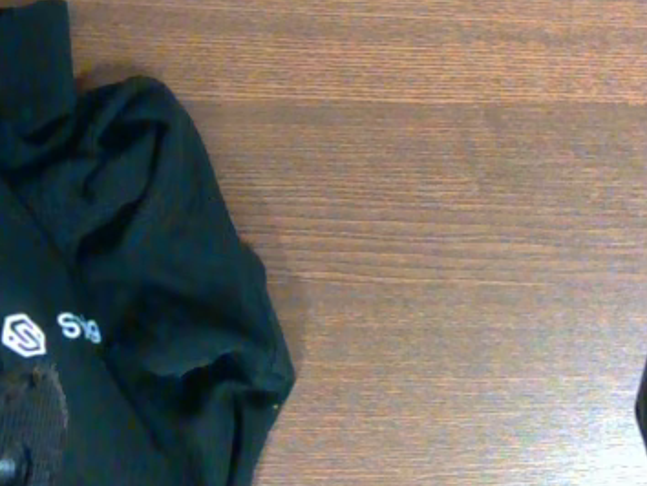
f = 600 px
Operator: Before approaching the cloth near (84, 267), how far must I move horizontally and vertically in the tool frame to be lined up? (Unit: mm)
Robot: 134 left, 98 down
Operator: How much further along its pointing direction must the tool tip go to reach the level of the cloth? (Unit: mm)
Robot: 171
